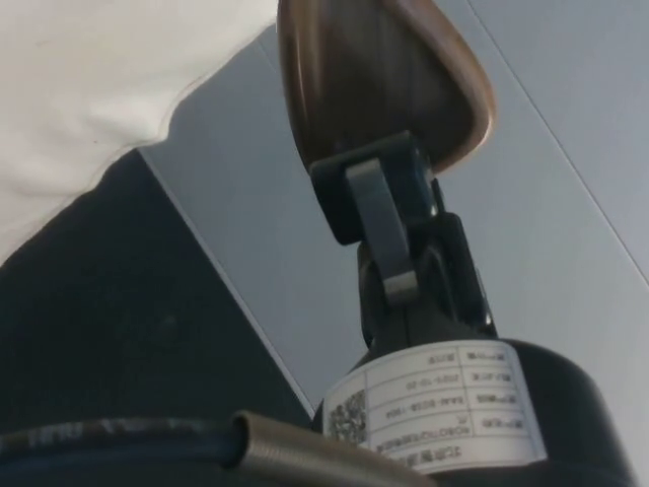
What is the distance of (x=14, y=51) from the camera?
455 mm

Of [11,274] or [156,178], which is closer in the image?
[11,274]

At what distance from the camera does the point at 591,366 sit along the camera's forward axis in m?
1.209

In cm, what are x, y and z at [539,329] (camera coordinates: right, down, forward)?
(42.3, 14.8, 122.9)

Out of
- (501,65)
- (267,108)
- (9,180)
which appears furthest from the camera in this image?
(267,108)

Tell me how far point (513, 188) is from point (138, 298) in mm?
848

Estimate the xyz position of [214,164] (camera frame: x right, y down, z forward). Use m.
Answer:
(-0.256, -0.204, 1.408)

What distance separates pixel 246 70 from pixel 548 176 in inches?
25.55

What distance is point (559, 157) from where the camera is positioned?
114.0 cm

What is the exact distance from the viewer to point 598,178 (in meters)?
1.125

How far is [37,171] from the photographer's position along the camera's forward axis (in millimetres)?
681

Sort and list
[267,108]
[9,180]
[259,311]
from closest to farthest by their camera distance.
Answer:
[9,180] → [267,108] → [259,311]

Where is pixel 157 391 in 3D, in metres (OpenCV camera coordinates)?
(-0.377, 0.306, 1.385)

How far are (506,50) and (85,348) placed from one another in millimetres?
1070

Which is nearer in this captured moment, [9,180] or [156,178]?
[9,180]

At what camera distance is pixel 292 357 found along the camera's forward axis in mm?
1474

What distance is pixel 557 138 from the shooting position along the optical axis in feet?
3.719

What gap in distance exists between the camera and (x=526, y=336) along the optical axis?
1242 mm

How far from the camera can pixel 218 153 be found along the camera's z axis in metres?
1.395

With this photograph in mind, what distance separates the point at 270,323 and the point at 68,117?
36.36 inches

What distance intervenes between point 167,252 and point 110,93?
2.866 ft

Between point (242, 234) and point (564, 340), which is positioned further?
point (242, 234)

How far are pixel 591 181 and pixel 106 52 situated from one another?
89.6 cm
